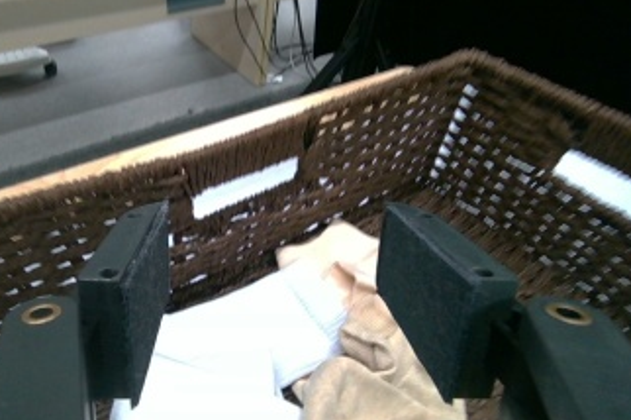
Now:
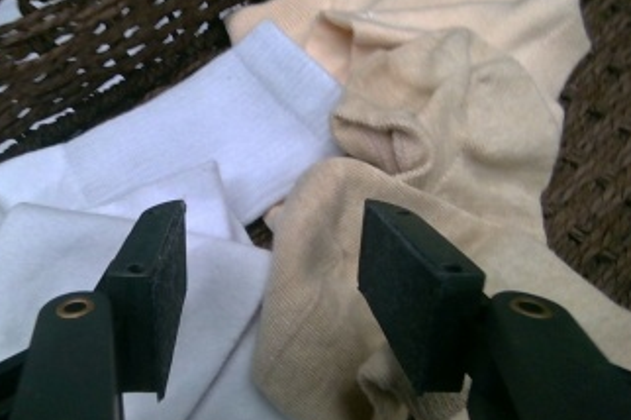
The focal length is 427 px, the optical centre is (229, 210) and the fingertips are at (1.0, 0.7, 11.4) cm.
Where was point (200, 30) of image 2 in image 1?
[259, 253]
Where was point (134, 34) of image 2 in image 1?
[224, 255]
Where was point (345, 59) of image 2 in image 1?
[349, 293]
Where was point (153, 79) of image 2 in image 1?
[226, 280]
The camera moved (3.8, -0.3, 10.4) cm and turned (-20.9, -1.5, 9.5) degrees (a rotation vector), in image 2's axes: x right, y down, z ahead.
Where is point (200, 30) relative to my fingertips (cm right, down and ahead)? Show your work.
In image 1: (259, 253)
Lens distortion: small
With the camera's turn undone = (259, 253) rotated by (20.9, 1.5, -9.5) degrees = (265, 88)
Shift in x = 265 - 200 = 65 px
Pixels from centre = 265 - 229 = 36 px
Depth = (focal length · move right - pixels from centre · move ahead) / shift = (427 · 3.8 - 36 · 10.4) / 65 = (1622.6 - 374.4) / 65 = 1248.2 / 65 = 19.2 cm
Right of the camera = (x - centre x) · depth / focal length = (200 - 229) · 19.2 / 427 = -1.3 cm
Down from the camera = (y - centre y) · depth / focal length = (30 - 210) · 19.2 / 427 = -8.1 cm
Offset = (right, down, depth) - fingertips = (-1.3, -8.1, 19.2) - (1.0, 0.7, 11.4) = (-2.3, -8.8, 7.8) cm
Between the fingers? no
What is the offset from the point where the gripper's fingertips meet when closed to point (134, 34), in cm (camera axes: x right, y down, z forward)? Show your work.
In image 1: (224, 255)
Lens distortion: small
With the camera's turn undone = (224, 255) rotated by (20.9, 1.5, -9.5) degrees = (230, 97)
Shift in x = 230 - 134 = 96 px
Pixels from centre = 230 - 229 = 1 px
Depth = (focal length · move right - pixels from centre · move ahead) / shift = (427 · 3.8 - 1 · 10.4) / 96 = (1622.6 - 10.4) / 96 = 1612.2 / 96 = 16.8 cm
Right of the camera = (x - centre x) · depth / focal length = (134 - 229) · 16.8 / 427 = -3.7 cm
Down from the camera = (y - centre y) · depth / focal length = (34 - 210) · 16.8 / 427 = -6.9 cm
Offset = (right, down, depth) - fingertips = (-3.7, -6.9, 16.8) - (1.0, 0.7, 11.4) = (-4.7, -7.6, 5.4) cm
Between the fingers? no
